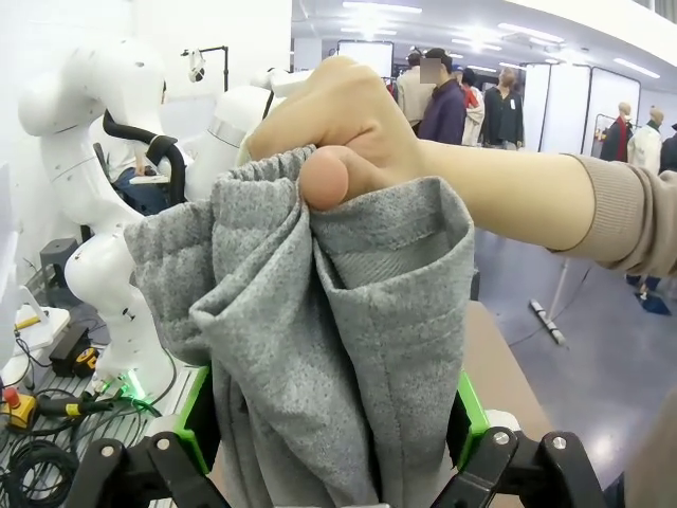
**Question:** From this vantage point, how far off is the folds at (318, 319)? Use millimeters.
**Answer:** 109 millimeters.

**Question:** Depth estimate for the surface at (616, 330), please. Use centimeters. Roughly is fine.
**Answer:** 216 centimeters.

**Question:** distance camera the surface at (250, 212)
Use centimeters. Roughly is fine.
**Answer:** 10 centimeters.

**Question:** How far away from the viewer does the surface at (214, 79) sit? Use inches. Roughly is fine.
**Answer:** 89 inches.

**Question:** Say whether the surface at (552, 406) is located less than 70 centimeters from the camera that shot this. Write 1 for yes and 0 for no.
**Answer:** 0

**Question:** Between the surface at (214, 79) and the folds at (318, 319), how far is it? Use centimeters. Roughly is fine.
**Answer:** 263 centimeters.

